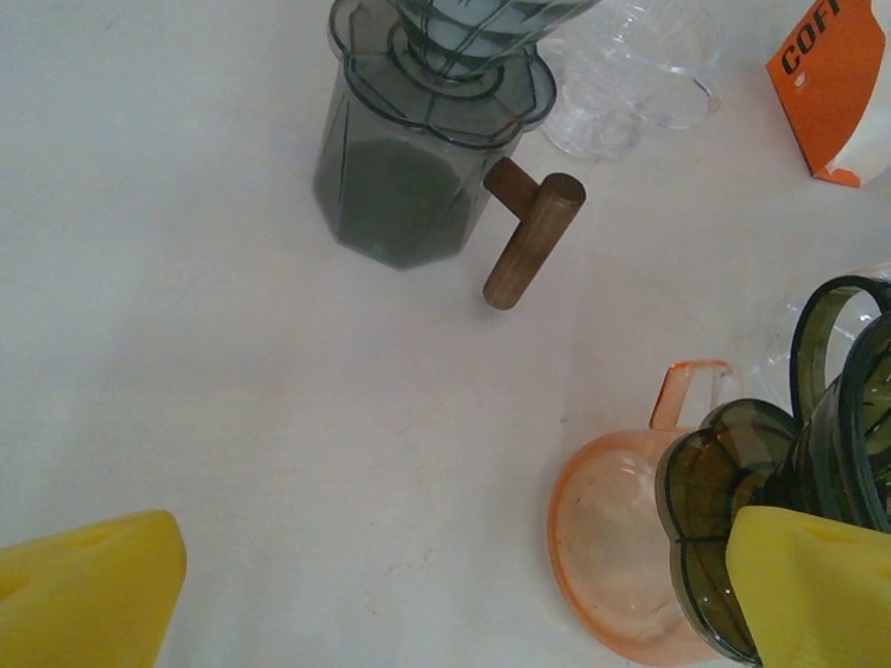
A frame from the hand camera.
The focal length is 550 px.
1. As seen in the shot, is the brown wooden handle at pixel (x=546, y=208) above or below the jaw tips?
above
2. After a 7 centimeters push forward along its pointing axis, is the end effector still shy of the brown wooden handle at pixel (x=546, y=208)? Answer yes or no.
yes
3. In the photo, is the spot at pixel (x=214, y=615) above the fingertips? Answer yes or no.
no
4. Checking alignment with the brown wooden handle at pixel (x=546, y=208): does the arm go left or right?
right
